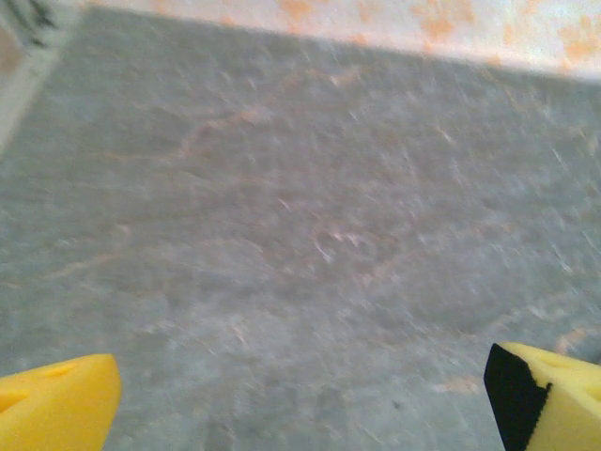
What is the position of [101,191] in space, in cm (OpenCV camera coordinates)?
(-15.5, -2.8, 29.3)

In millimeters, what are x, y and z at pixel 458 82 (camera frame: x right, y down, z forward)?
(161, -143, 364)

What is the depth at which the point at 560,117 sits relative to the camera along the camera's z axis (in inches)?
13.80

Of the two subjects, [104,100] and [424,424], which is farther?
[104,100]

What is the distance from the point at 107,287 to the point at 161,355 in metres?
0.064

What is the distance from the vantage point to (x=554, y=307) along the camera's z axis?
0.271m

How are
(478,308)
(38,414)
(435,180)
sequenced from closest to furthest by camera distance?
(38,414) < (478,308) < (435,180)

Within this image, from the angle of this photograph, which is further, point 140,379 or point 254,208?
point 254,208

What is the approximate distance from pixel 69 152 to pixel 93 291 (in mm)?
126

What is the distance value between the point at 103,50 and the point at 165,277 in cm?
24.6

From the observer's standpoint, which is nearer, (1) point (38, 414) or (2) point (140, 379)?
(1) point (38, 414)

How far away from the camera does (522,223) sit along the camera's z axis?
300 mm

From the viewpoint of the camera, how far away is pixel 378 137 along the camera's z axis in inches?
12.94

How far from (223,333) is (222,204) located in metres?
0.100

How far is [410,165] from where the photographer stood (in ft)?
1.043

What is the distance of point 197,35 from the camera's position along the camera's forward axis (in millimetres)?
373

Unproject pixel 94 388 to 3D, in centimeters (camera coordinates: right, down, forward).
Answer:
(-4.6, 3.7, 8.4)

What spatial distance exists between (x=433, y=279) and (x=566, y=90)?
10.23 inches

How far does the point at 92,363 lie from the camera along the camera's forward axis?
0.280 feet

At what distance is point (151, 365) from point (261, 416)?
79mm

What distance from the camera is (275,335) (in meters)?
0.253

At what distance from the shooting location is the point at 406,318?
0.860ft

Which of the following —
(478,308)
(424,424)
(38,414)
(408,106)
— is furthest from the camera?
(408,106)
